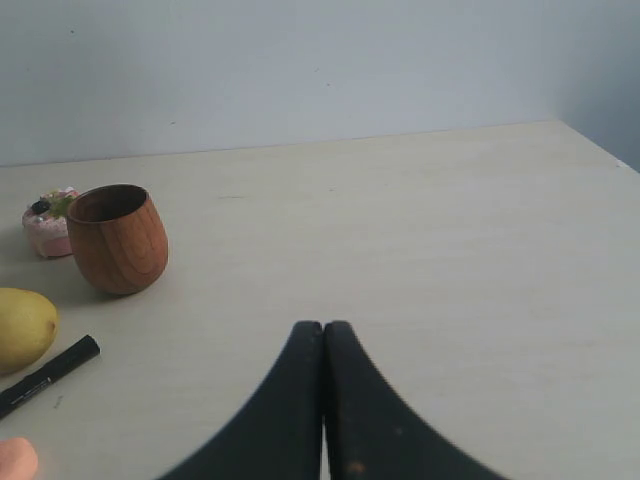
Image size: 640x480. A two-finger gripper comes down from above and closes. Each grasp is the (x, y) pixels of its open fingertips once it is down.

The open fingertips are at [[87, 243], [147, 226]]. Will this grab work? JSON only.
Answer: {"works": false, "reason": "too_narrow"}

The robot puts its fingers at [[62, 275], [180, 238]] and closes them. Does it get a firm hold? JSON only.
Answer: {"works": false, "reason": "slips"}

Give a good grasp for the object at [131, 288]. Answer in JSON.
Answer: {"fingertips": [[59, 250], [171, 220]]}

